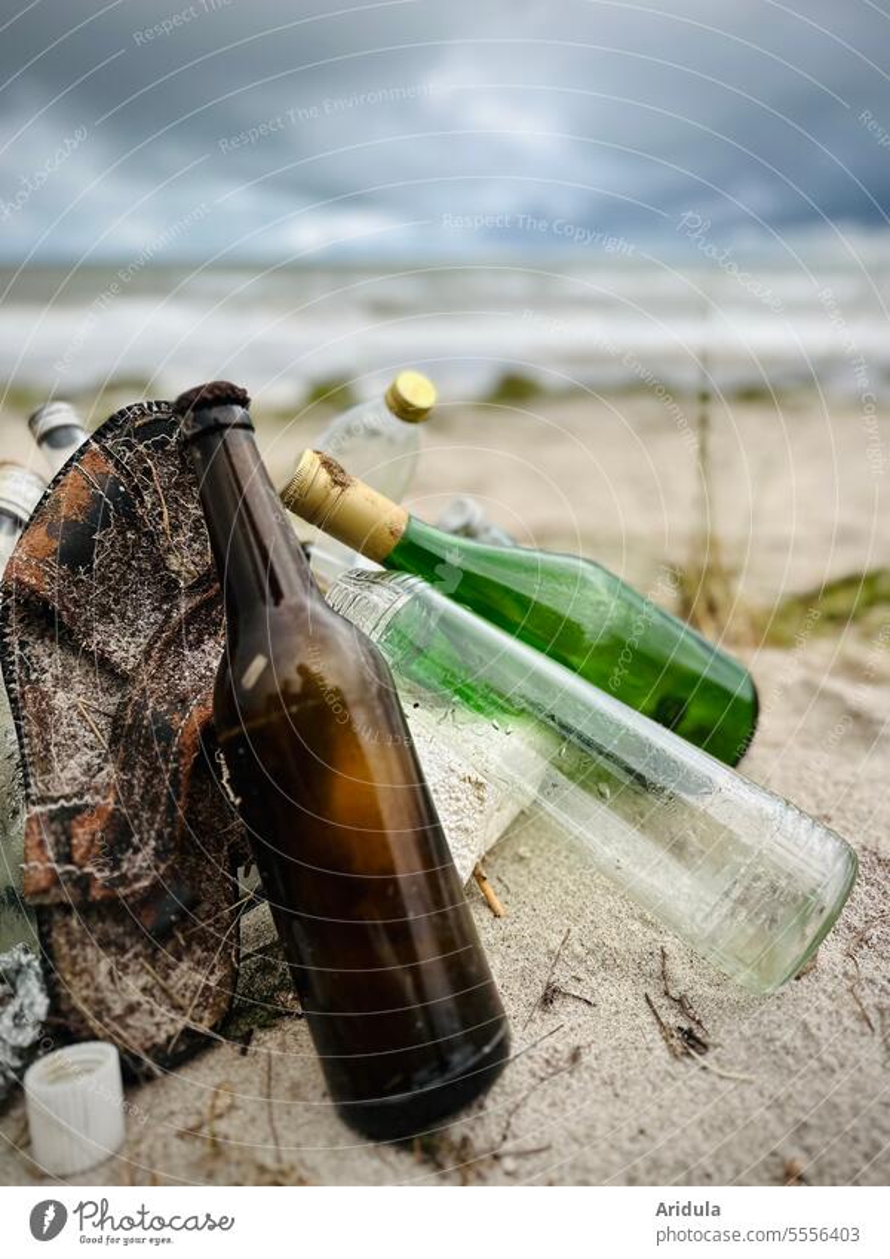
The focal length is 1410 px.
Query: For my lab report, what is the width of the white plastic cap near [76, 1107]?
A. 32 millimeters
B. 58 millimeters
Result: A.
Query: Looking at the brown glass bottle near [337, 816], how wide is it?
A. 59 millimeters
B. 33 millimeters
Result: A.
Query: Distance of the white plastic cap near [76, 1107] relative to the brown bottle neck near [246, 522]?
A. 410 millimeters
B. 45 millimeters
C. 94 millimeters
D. 196 millimeters
Result: D.
Query: Would you mind estimating how wide the brown bottle neck near [246, 522] is?
A. 48 millimeters
B. 86 millimeters
C. 27 millimeters
D. 15 millimeters
Result: C.
Query: Find the distance between the brown glass bottle near [337, 816] and the camera.
A. 1442 millimeters
B. 455 millimeters
C. 982 millimeters
D. 668 millimeters
Result: B.
Query: In the actual world, the green glass bottle near [551, 611] is how far from the brown glass bottle near [337, 816]?
A. 50 millimeters
B. 216 millimeters
C. 104 millimeters
D. 449 millimeters
Result: B.
